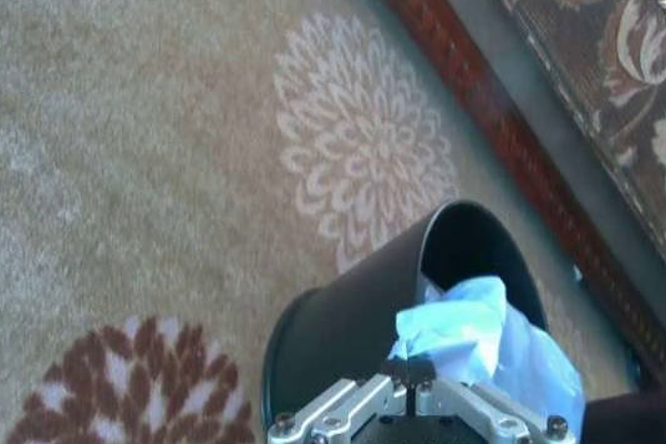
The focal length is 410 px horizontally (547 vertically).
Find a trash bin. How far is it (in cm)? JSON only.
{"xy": [335, 333], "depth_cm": 40.3}
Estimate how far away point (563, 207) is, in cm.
90.4
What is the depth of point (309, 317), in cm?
45.9
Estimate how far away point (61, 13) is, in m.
0.436
